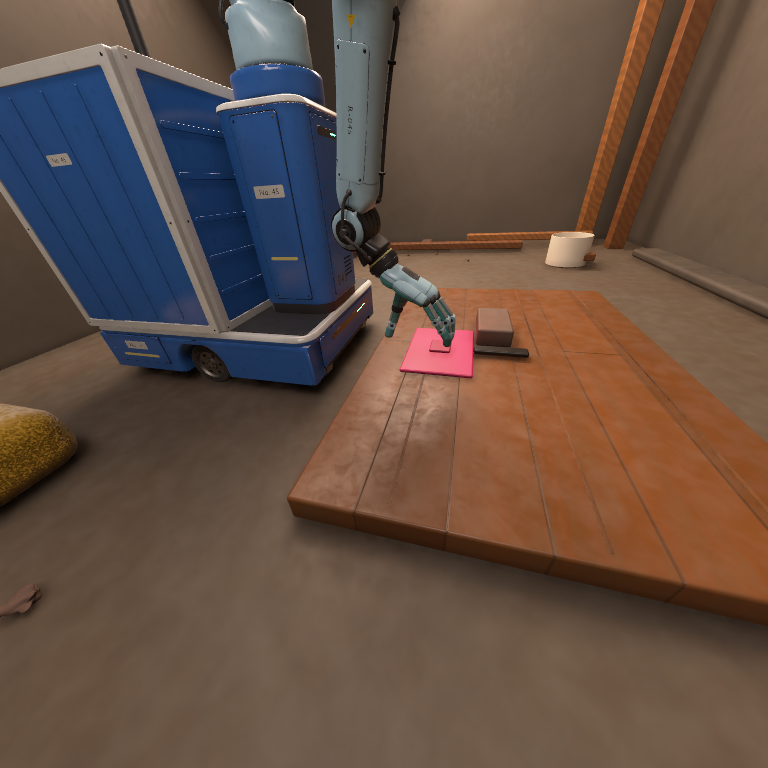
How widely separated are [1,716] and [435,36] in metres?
3.51

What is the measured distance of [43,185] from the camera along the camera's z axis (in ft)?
2.06

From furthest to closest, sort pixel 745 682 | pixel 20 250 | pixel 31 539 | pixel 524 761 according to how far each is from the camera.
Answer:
1. pixel 20 250
2. pixel 31 539
3. pixel 745 682
4. pixel 524 761

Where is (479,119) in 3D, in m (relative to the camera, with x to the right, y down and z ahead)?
(0.760, -2.105, 2.297)

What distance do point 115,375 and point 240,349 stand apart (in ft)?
1.84

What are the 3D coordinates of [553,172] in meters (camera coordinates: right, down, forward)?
(1.386, -1.729, 2.361)

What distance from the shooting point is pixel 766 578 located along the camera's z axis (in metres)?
0.34

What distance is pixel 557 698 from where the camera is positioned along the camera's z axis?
31.1cm

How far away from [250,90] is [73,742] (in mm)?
1019

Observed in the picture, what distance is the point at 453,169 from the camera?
2513 millimetres

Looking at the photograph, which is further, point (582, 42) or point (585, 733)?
point (582, 42)

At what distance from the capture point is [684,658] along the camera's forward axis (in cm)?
33.1

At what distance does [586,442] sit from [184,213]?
3.016ft

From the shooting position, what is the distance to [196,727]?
0.31 metres

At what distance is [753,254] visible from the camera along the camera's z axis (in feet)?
4.29

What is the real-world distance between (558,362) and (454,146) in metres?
2.55

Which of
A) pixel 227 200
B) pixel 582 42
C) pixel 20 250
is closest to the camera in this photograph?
pixel 227 200

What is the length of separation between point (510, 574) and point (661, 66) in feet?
10.82

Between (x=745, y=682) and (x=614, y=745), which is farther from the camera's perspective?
(x=745, y=682)

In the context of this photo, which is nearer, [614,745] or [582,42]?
[614,745]

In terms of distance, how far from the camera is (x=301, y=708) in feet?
1.03

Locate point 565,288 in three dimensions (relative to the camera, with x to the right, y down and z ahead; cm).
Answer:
(91.2, -48.0, 145.1)

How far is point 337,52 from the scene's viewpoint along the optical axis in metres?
0.39
